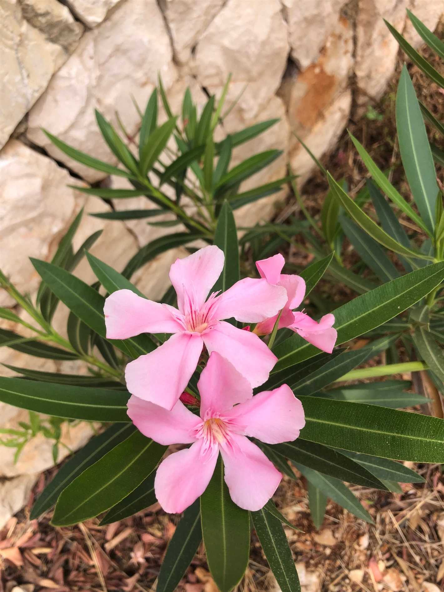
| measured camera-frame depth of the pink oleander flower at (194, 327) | 6.7 inches |
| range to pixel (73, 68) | 11.9 inches |
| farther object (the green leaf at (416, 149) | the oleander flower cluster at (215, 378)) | the green leaf |
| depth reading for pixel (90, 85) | 12.3 inches |
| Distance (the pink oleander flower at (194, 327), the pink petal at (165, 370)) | 0.8 inches |
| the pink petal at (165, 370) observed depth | 6.1 inches |
